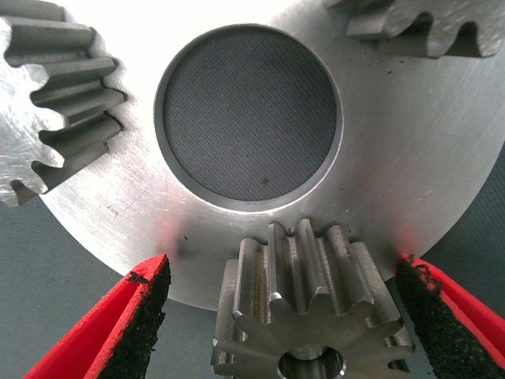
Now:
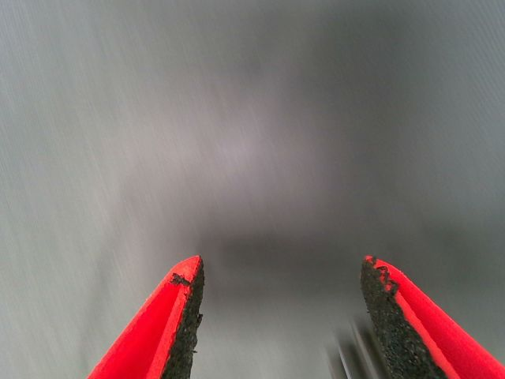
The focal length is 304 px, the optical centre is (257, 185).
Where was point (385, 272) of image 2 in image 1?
on the gripper
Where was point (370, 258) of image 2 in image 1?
on the gripper
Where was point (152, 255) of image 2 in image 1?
out of view
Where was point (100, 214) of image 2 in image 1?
out of view
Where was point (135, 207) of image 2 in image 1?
out of view
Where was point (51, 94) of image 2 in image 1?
out of view
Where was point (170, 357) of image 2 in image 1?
on the gripper
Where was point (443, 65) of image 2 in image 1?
out of view
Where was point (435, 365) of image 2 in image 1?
on the gripper
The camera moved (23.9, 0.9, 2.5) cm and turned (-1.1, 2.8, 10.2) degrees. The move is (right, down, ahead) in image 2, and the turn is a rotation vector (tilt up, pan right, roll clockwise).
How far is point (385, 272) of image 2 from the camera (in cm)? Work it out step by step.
In image 1: it moves with the camera, so can't triangulate
Estimated depth ~ 8.2 cm
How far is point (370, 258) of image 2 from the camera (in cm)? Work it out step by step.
In image 1: it moves with the camera, so can't triangulate
Estimated depth ~ 8.9 cm
